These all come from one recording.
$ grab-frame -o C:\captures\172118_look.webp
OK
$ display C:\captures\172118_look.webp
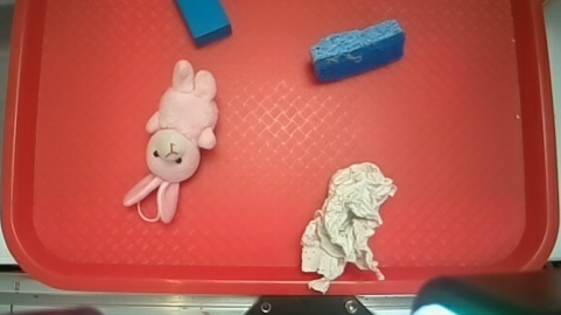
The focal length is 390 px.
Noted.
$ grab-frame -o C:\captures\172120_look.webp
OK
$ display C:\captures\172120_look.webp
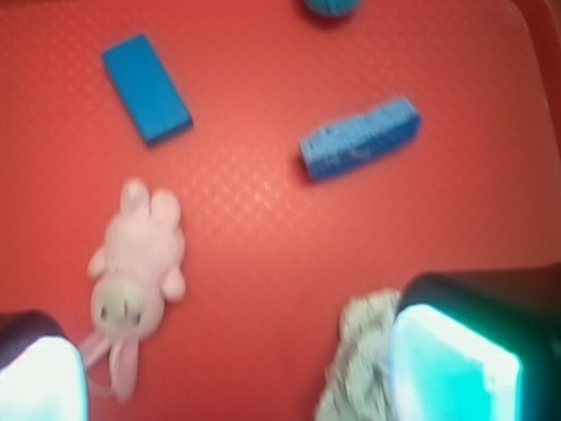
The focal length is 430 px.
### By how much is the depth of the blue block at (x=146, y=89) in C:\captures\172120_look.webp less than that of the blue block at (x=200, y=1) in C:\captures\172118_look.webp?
4.0 centimeters.

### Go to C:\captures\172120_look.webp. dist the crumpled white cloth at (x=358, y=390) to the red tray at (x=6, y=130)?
24.3 centimeters.

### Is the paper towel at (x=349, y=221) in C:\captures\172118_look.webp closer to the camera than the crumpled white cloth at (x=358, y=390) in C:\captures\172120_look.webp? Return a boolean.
False

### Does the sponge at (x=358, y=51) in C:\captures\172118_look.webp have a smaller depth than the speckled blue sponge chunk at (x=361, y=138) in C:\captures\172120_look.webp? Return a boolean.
False

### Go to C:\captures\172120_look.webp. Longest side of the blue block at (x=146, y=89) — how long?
6.3 centimeters.

